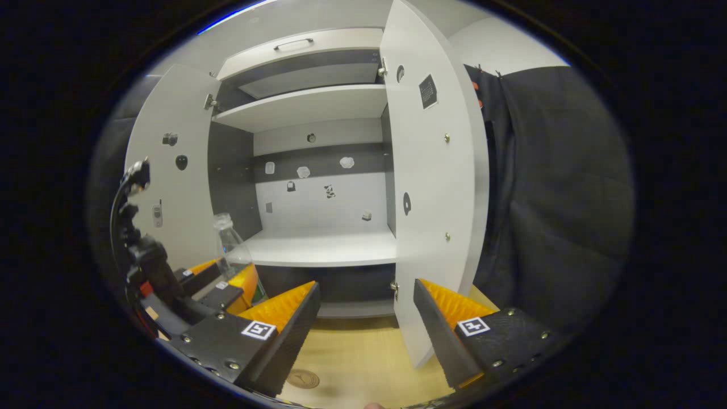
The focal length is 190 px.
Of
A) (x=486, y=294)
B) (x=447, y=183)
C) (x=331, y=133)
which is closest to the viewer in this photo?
(x=447, y=183)

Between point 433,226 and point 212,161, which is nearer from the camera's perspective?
point 433,226

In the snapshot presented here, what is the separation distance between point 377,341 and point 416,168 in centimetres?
58.0

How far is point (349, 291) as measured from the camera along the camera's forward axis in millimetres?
586

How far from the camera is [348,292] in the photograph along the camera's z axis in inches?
22.77

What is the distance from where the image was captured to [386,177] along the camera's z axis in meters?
0.617

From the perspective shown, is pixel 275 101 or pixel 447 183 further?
pixel 275 101

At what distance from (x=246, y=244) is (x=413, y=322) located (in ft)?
1.738

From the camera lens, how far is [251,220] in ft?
1.901

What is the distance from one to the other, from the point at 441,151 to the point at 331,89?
0.363 m

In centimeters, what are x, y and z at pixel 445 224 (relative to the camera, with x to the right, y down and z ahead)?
(8.2, 1.7, 17.0)

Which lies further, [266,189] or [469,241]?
[266,189]

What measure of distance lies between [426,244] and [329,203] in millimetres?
479

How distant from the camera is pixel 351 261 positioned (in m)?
0.401

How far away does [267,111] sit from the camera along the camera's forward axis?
1.318ft

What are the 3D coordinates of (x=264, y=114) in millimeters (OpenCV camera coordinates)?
(-300, -326, 420)

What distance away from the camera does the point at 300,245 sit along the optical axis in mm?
492

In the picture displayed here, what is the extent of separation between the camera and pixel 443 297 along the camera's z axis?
0.345 ft

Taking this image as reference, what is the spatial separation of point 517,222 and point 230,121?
51.41 inches

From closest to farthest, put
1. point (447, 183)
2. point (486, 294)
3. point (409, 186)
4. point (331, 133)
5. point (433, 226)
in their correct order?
point (447, 183), point (433, 226), point (409, 186), point (331, 133), point (486, 294)

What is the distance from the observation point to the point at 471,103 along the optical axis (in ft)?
0.323

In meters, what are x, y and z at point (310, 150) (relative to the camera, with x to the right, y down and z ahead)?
(-0.191, -0.243, 0.610)

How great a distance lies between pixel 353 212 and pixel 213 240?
48.0cm
